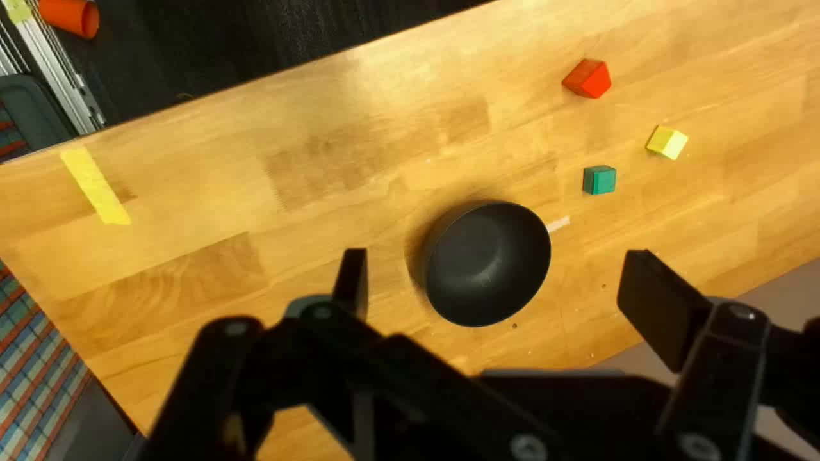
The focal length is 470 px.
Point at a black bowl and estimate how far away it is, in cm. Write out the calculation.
Location: (488, 248)
Endpoints: (485, 202), (485, 324)
Size in pixels = 324 - 202 = 122 px
Real size ≈ 16.6 cm
Distance = focal length * real size / size in pixels = 470 * 16.6 / 122 = 64.0 cm
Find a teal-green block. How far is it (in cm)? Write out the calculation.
Location: (599, 175)
Endpoints: (583, 179), (615, 179)
Size in pixels = 615 - 583 = 32 px
Real size ≈ 4.3 cm
Distance = focal length * real size / size in pixels = 470 * 4.3 / 32 = 63.2 cm
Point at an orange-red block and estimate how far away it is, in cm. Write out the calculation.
Location: (587, 80)
Endpoints: (576, 66), (604, 92)
Size in pixels = sqrt((604 - 576)^2 + (92 - 66)^2) = 38 px
Real size ≈ 4.9 cm
Distance = focal length * real size / size in pixels = 470 * 4.9 / 38 = 60.6 cm
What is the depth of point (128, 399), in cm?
59.5
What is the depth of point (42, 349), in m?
0.898
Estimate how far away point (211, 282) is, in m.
0.570
